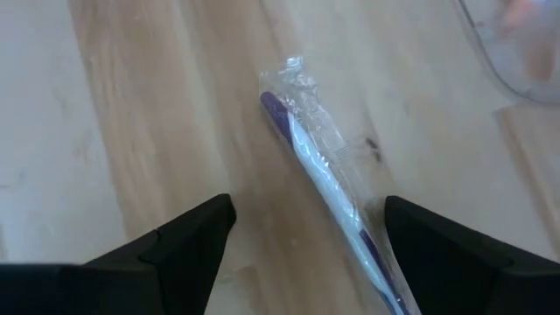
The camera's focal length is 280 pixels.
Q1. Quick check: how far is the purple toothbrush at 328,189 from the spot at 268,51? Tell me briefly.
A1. The distance is about 5.2 centimeters.

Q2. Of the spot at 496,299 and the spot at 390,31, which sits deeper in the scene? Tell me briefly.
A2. The spot at 390,31 is further away.

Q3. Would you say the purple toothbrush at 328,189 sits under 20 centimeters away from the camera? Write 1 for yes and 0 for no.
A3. 1

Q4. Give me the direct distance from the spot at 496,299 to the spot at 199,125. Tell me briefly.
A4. That's roughly 9.1 centimeters.

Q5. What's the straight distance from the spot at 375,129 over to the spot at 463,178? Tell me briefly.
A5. 3.5 centimeters

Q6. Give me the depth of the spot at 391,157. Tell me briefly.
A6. 9.6 centimeters, roughly.

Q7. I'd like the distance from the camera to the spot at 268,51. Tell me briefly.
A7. Looks like 9.9 centimeters.

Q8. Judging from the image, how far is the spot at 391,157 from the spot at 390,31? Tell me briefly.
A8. Somewhere around 4.4 centimeters.

